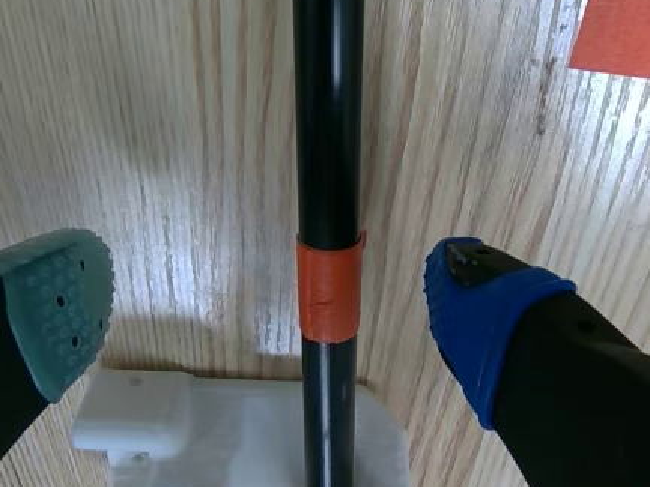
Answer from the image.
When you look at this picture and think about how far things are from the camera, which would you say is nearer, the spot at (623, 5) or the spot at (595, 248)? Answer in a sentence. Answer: Of the spot at (623, 5) and the spot at (595, 248), the one in front from the camera's view is the spot at (623, 5).
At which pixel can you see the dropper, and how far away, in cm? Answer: I don't see the dropper anywhere in the frame.
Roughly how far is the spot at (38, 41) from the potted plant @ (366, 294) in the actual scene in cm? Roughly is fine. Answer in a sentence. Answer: This photo doesn't show any potted plant.
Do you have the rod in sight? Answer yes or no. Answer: Yes
